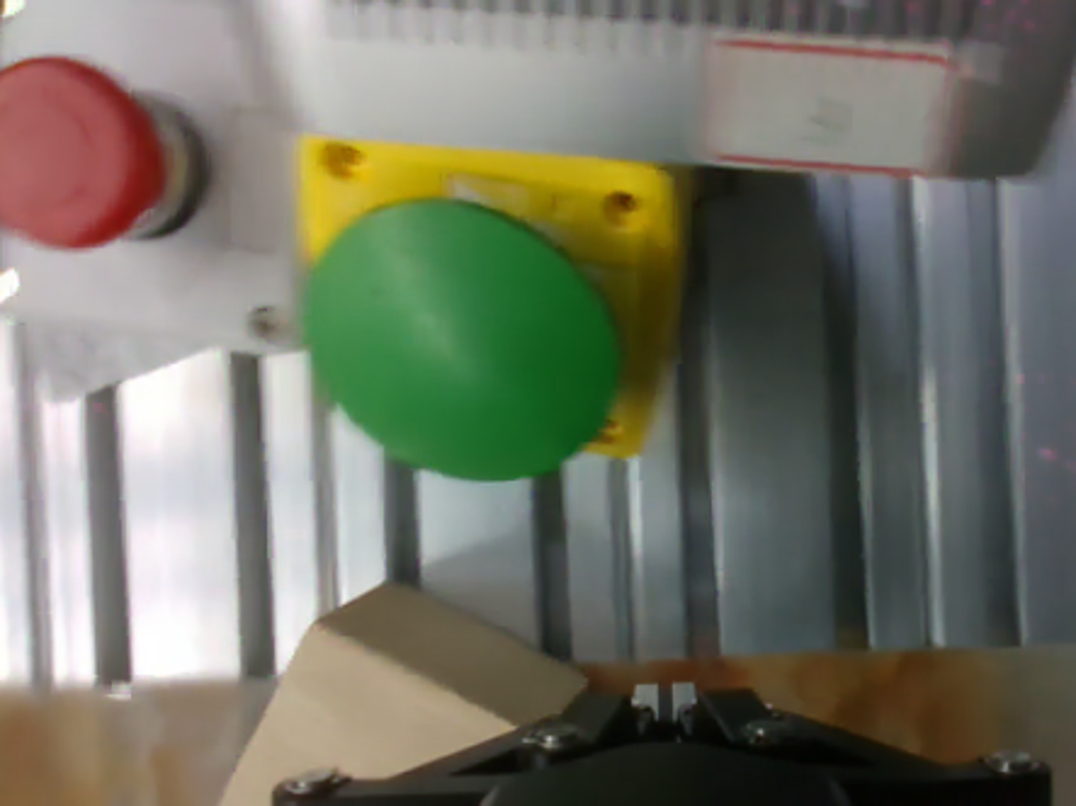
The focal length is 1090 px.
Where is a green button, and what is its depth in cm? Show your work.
Location: (457, 316)
Opposite edges: (349, 228), (574, 453)
Size in pixels = √((574 − 349)² + (453 − 228)²) = 318 px
Physical size ≈ 5.7 cm
Distance from the camera = focal length × physical size ÷ size in pixels = 1090 × 5.7 ÷ 318 = 19.5 cm
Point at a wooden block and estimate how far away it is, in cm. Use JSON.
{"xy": [409, 680], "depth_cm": 23.7}
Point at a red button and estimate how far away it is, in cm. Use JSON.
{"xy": [57, 132], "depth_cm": 19.1}
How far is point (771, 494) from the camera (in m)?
0.29
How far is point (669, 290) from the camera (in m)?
0.22
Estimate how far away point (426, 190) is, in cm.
20.6
